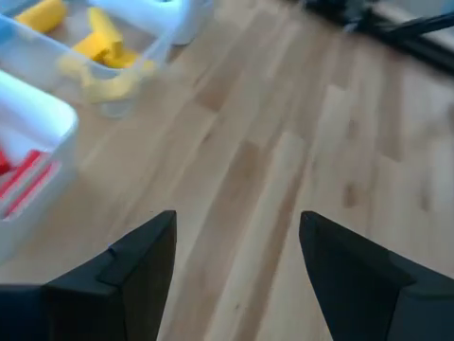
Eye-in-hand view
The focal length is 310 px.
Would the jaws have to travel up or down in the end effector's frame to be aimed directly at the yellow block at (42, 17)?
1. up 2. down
1.

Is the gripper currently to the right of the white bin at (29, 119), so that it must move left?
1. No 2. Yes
2.

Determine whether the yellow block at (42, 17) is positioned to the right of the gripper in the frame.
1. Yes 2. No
2.

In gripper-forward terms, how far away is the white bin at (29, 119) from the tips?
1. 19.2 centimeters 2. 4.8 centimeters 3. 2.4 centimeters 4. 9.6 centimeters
1.

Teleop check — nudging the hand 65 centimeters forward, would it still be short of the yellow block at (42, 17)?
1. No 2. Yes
1.

